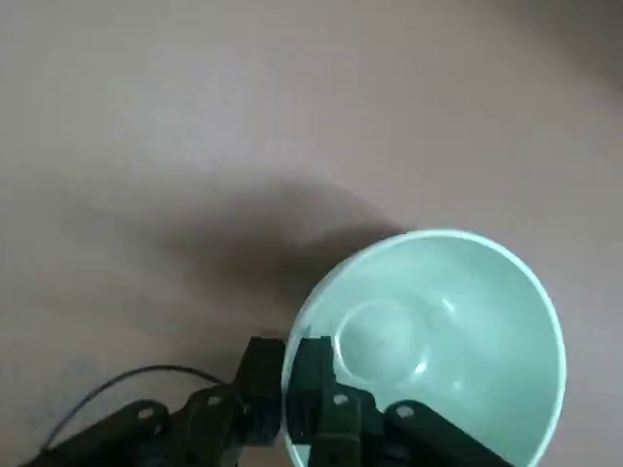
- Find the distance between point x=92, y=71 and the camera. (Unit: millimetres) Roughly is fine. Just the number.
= 166
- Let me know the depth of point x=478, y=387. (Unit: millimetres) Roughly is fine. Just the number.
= 170
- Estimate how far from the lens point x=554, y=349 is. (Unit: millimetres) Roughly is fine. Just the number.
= 146
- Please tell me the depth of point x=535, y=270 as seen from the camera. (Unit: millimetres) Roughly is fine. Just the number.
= 208
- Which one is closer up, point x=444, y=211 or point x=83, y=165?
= point x=83, y=165
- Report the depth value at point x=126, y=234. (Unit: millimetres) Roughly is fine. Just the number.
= 175
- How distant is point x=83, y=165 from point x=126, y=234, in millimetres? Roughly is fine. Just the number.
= 35
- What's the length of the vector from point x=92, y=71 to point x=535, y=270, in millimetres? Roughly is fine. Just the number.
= 242
